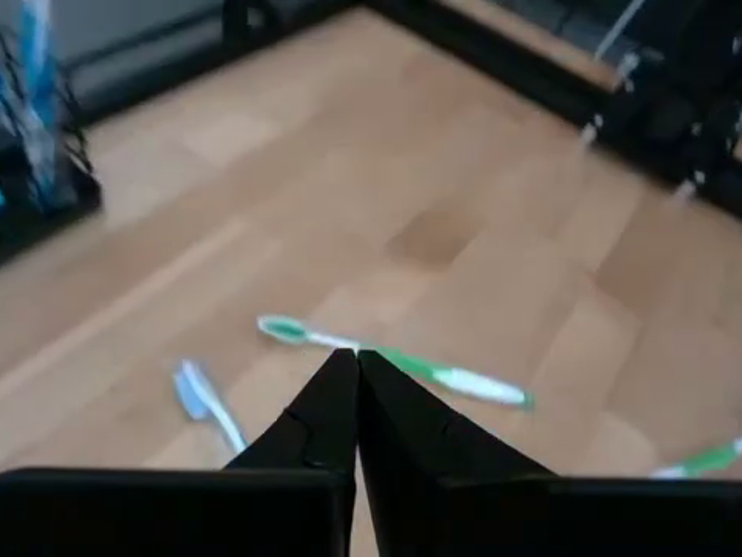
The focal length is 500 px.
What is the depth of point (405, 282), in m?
0.37
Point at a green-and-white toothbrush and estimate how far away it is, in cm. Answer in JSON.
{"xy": [464, 381], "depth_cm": 32.5}
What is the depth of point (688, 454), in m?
0.32
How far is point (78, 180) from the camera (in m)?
0.34
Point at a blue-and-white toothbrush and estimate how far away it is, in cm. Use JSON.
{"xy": [200, 399], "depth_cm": 28.7}
